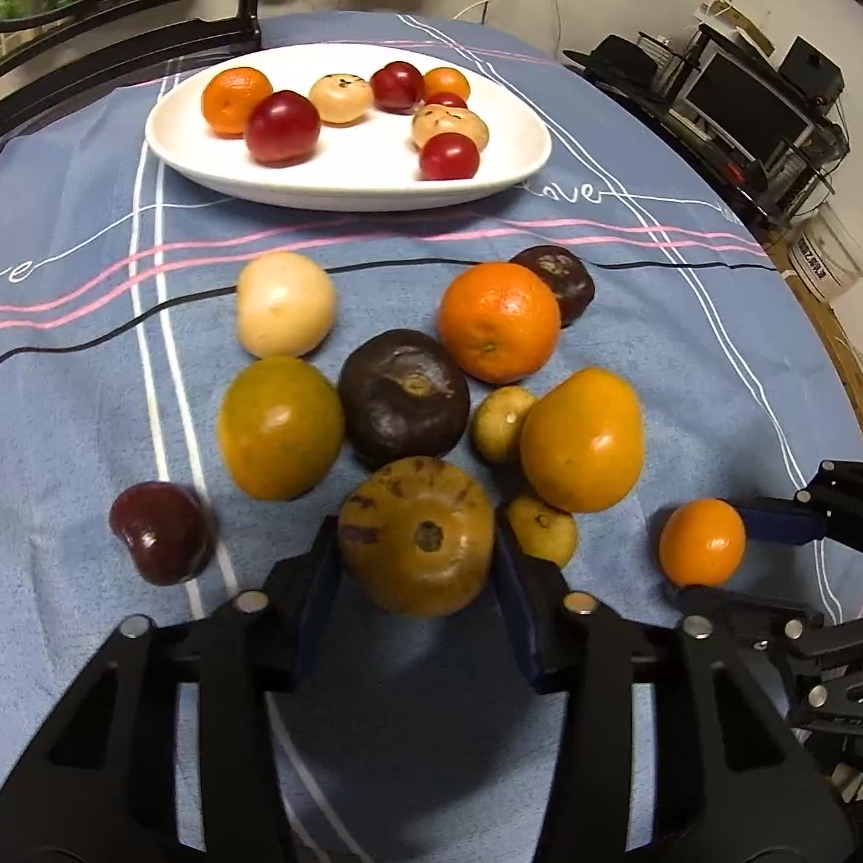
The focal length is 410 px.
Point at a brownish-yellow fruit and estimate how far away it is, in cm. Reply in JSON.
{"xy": [415, 528], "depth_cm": 10.1}
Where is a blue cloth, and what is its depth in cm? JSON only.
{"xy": [415, 747], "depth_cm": 9.6}
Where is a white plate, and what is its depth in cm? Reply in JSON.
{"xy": [360, 169], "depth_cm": 19.0}
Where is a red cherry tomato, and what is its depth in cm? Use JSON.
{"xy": [283, 127], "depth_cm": 15.7}
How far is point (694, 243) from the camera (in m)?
0.24
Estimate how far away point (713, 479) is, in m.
0.16
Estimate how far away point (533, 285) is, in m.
0.13
